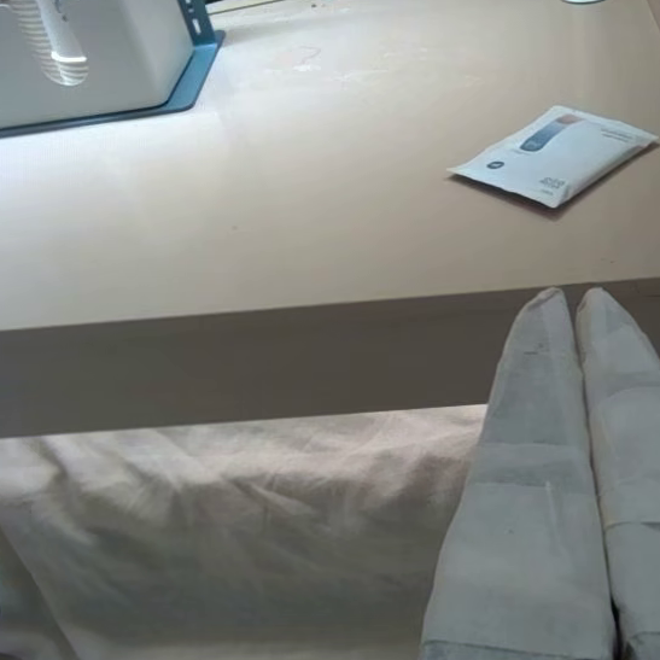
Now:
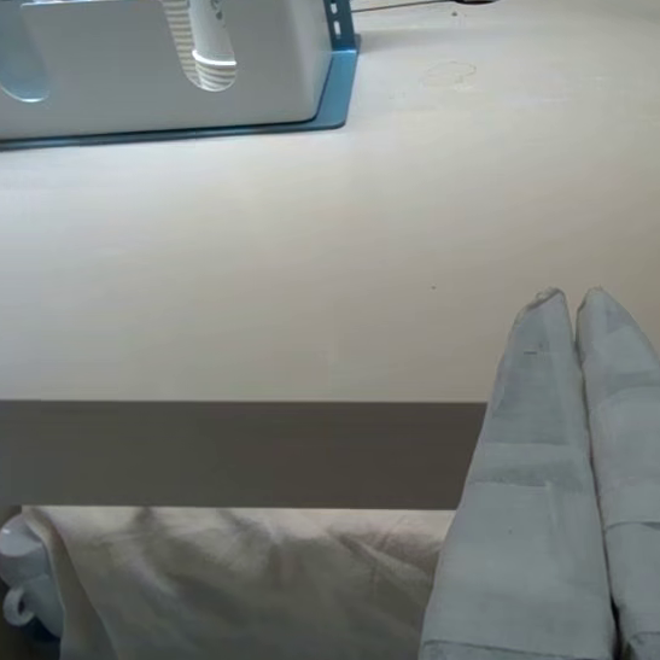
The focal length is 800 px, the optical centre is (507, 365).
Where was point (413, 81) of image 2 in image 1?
[262, 66]
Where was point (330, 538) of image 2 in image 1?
[224, 482]
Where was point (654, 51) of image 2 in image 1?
[482, 22]
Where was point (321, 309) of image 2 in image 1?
[137, 253]
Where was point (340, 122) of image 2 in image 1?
[189, 105]
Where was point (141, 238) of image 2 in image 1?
[0, 211]
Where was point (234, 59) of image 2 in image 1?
[84, 55]
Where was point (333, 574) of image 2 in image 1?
[229, 514]
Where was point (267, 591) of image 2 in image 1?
[173, 535]
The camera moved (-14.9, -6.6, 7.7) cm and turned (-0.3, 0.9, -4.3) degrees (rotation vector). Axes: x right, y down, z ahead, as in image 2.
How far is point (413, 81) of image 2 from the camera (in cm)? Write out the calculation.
Same point in image 1: (262, 66)
Lens distortion: small
Without the rotation = (262, 66) rotated by (0.3, -0.9, 4.3) degrees = (271, 42)
Parallax in x = 271 - 413 = -142 px
Pixels from centre = 271 - 507 = -236 px
Depth = (focal length * move right - pixels from centre * move ahead) / parallax = (800 * (-14.9) - (-236) * 7.7) / (-142) = (-11920 - (-1817.2)) / (-142) = -10102.8 / (-142) = 71.1 cm
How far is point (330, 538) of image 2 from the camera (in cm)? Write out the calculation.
Same point in image 1: (224, 482)
Lens distortion: small
Without the rotation = (224, 482) rotated by (0.3, -0.9, 4.3) degrees = (202, 456)
Parallax in x = 202 - 330 = -128 px
Pixels from centre = 202 - 507 = -305 px
Depth = (focal length * move right - pixels from centre * move ahead) / parallax = (800 * (-14.9) - (-305) * 7.7) / (-128) = (-11920 - (-2348.5)) / (-128) = -9571.5 / (-128) = 74.8 cm
